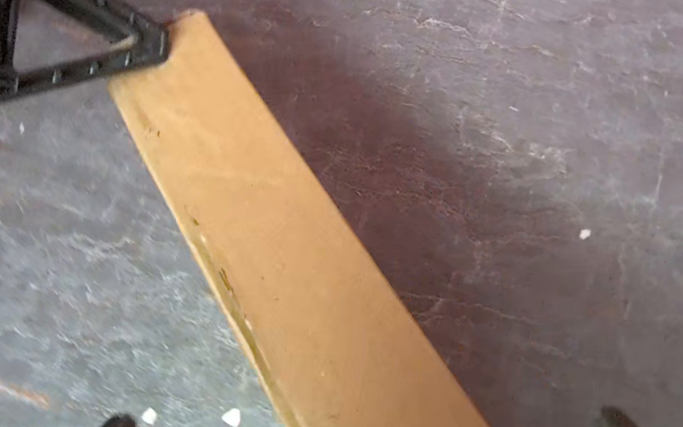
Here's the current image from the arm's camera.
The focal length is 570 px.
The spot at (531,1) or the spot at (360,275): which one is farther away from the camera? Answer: The spot at (531,1)
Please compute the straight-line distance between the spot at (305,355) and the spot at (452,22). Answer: 32.7 cm
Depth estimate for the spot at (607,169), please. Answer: 39.3 cm
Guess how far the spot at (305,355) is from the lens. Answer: 21.1 cm
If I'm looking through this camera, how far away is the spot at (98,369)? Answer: 37.1 cm
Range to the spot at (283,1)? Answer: 47.8 cm
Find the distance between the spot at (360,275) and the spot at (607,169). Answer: 25.0 cm
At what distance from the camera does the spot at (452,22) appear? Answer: 45.4 cm
